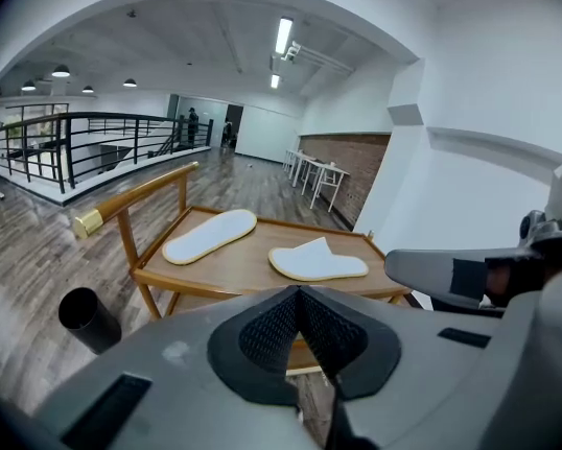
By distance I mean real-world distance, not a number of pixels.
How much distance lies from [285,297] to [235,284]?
8.42 inches

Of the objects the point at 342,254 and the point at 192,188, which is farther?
the point at 192,188

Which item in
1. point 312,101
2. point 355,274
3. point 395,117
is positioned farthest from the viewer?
point 312,101

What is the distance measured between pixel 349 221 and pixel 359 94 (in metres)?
2.188

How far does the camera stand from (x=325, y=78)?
10.285 feet

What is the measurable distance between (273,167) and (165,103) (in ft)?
16.854

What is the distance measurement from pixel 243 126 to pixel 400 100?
530.9 centimetres

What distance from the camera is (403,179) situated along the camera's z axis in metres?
1.161

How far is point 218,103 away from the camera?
4.569 metres

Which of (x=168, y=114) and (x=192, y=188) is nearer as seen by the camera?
(x=192, y=188)

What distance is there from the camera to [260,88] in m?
4.379

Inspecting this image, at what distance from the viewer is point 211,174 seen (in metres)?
3.042

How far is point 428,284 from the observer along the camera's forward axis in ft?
0.226

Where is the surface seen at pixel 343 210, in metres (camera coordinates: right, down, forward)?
(1.008, -0.230, 2.446)

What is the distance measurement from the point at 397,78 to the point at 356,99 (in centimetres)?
129.4

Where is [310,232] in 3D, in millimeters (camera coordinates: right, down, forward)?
(100, 25, 528)

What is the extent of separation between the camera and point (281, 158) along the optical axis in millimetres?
5635

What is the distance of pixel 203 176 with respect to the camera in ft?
9.332

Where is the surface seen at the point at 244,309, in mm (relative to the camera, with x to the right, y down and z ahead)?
(-21, 48, 84)

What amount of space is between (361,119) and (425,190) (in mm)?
1569

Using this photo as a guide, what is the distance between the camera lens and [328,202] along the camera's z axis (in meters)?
3.013

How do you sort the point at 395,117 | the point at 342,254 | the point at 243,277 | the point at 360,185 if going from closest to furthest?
the point at 243,277
the point at 342,254
the point at 395,117
the point at 360,185

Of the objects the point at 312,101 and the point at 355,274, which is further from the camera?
the point at 312,101
